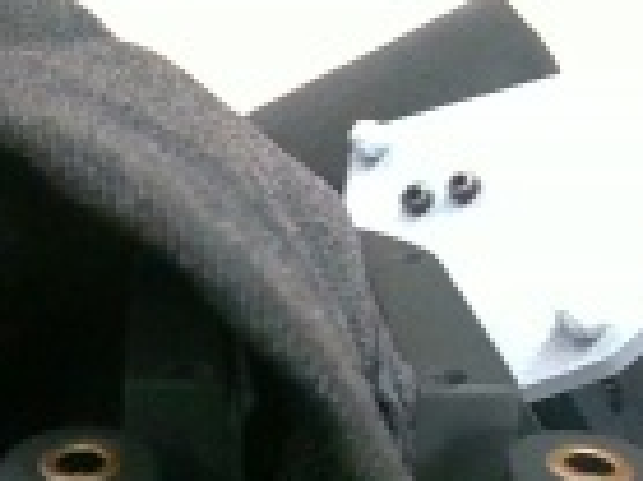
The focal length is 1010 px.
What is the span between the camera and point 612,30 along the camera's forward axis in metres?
0.374

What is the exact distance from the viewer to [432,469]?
0.297 ft

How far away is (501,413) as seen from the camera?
9.2 centimetres

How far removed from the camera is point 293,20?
13.71 inches
